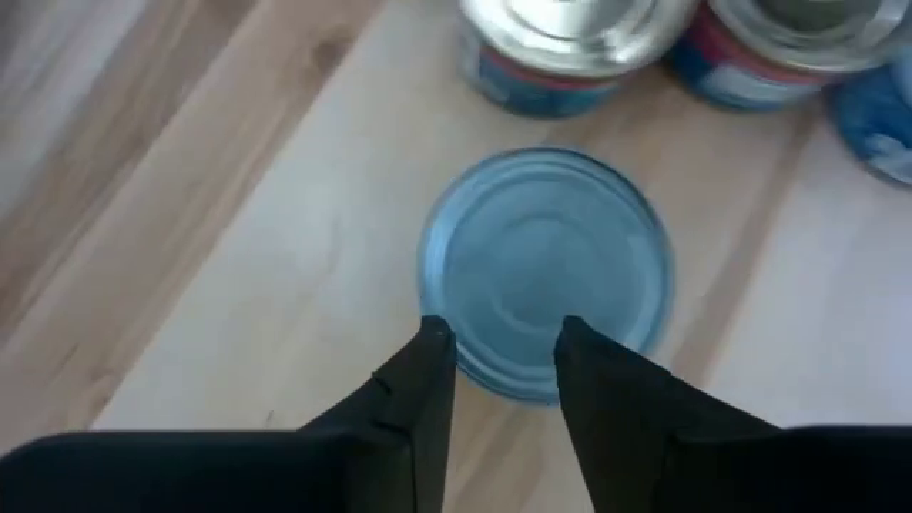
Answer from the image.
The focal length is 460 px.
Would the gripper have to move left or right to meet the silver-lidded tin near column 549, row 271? Right.
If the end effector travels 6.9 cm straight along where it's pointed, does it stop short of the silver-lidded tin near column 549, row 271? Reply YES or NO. NO.
